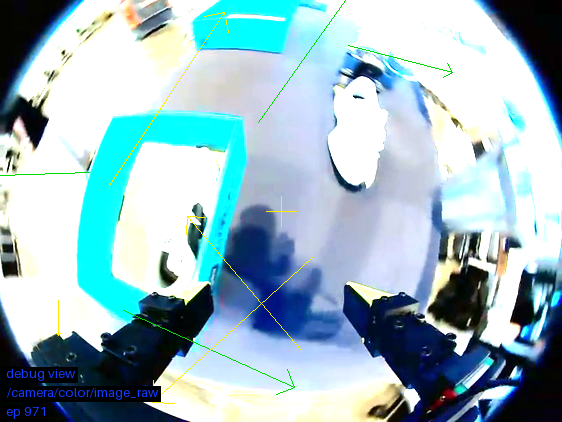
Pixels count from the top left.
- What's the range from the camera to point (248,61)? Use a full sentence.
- The z-distance from the camera to point (248,61) is 421 millimeters.
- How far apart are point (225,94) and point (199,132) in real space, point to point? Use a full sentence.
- Between point (225,94) and point (199,132), the distance is 192 millimeters.
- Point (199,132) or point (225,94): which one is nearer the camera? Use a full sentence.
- From the camera's viewpoint, the closer of point (199,132) and point (225,94) is point (199,132).
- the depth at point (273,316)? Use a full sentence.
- The distance from the camera to point (273,316) is 365 millimeters.
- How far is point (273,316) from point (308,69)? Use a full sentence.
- Point (273,316) and point (308,69) sit about 683 millimeters from each other.
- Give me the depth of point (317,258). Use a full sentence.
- Point (317,258) sits 389 millimeters from the camera.
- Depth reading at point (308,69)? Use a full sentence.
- The distance from the camera to point (308,69) comes out to 441 millimeters.
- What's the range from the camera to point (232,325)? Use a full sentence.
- From the lens, point (232,325) is about 351 millimeters away.
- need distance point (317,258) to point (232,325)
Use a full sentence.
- The distance of point (317,258) from point (232,325) is about 243 millimeters.
